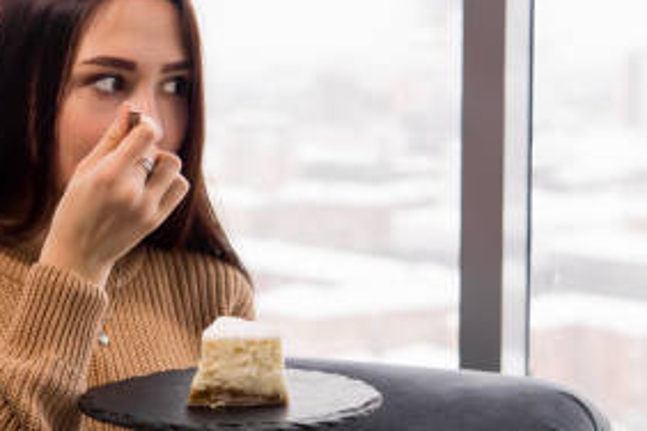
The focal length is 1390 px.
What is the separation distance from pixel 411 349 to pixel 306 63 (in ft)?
1.55

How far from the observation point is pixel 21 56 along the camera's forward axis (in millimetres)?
1456

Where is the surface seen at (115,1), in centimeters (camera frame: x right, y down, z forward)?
(-22, -23, 145)

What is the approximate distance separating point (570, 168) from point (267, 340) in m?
0.95

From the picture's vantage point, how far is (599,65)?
2.07 m

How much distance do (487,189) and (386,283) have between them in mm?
264

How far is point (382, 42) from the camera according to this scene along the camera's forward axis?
2.13 m

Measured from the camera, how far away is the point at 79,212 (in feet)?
4.21

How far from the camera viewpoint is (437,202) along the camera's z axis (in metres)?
2.14

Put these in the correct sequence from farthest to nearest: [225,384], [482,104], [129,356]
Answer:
[482,104], [129,356], [225,384]

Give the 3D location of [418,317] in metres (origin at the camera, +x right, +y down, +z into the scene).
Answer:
(0.14, 0.16, 2.17)

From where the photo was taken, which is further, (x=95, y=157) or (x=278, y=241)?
(x=278, y=241)

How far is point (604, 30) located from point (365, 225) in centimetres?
46

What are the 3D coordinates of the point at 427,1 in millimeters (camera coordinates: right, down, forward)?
(156, -322, 2106)

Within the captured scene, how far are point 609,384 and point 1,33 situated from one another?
3.61 feet

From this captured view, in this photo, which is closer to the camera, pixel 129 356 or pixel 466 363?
pixel 129 356

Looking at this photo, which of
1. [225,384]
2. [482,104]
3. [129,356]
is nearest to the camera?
[225,384]

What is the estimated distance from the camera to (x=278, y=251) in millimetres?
2233

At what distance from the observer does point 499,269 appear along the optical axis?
2.01 m

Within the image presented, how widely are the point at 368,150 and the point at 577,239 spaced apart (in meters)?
0.34

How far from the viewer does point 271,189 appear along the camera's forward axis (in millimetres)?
2221

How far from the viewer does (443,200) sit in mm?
2136

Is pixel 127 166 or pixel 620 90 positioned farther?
pixel 620 90
